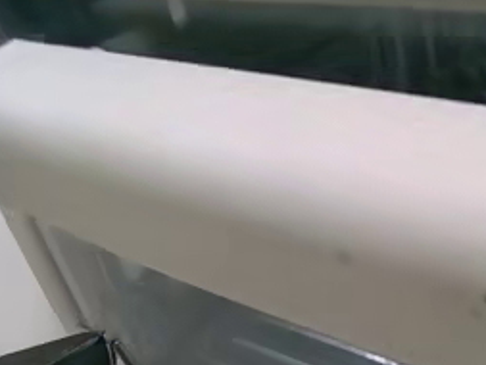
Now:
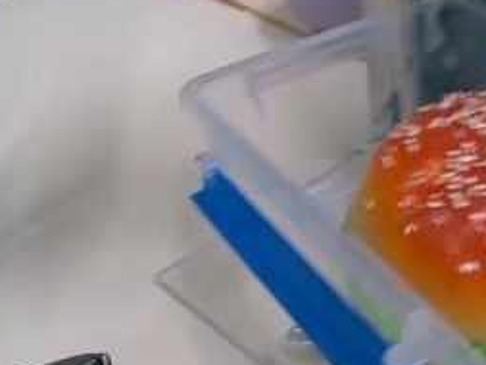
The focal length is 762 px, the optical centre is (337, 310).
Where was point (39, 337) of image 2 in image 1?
out of view
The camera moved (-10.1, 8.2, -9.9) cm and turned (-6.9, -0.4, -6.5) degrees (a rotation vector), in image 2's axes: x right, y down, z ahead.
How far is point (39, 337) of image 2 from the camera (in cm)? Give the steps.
Same point in image 1: out of view, so can't triangulate
Depth ≈ 33.3 cm
